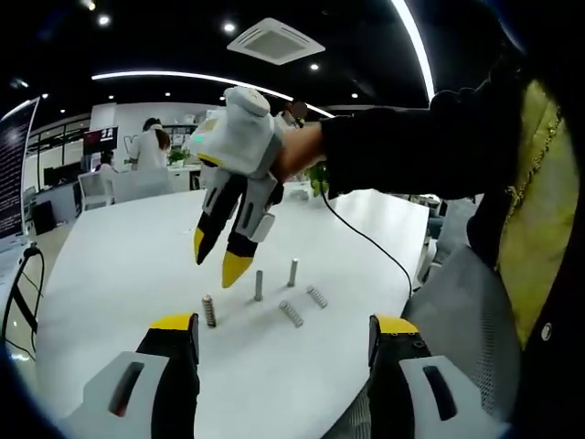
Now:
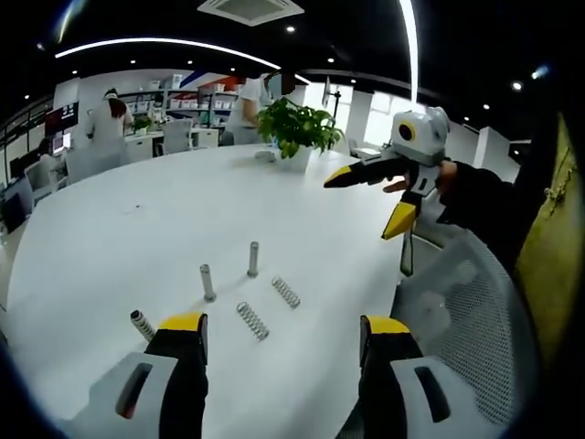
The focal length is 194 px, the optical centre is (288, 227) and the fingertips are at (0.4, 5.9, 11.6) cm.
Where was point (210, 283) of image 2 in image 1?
[260, 287]
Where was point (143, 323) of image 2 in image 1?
[211, 309]
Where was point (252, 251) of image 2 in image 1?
[293, 265]
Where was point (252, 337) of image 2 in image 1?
[290, 325]
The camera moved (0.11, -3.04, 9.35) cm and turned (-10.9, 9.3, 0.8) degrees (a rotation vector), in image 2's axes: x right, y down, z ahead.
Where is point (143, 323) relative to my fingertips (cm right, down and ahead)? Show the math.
Match in image 1: (211, 309)
Lens distortion: too large to triangulate
Depth by eye ~ 13.4 cm
Right of the camera ~ -14.3 cm
Down from the camera ~ 9.5 cm
From the fingertips = (right, down, depth) - fingertips = (-14.3, 9.5, 13.4) - (0.4, 5.9, 11.6) = (-14.7, 3.6, 1.8) cm
Between the fingers? no
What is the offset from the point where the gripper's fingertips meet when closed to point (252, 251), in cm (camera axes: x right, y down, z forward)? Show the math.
Match in image 1: (293, 265)
Lens distortion: small
Without the rotation = (293, 265) rotated by (10.9, -9.3, -0.8) degrees = (262, 228)
Parallax in y = 228 - 251 = -23 px
Pixels from centre = 228 - 227 = 1 px
Depth = (focal length * move down - pixels from centre * move ahead) / parallax = (194 * (-3.04) - 1 * 9.35) / (-23) = (-589.76 - 9.35) / (-23) = -599.11 / (-23) = 26.0 cm
Right of the camera = (x - centre x) * depth / focal length = (252 - 288) * 26.0 / 194 = -4.8 cm
Down from the camera = (y - centre y) * depth / focal length = (251 - 227) * 26.0 / 194 = 3.2 cm
From the fingertips = (right, down, depth) - fingertips = (-4.8, 3.2, 26.0) - (0.4, 5.9, 11.6) = (-5.2, -2.7, 14.4) cm
Between the fingers? no
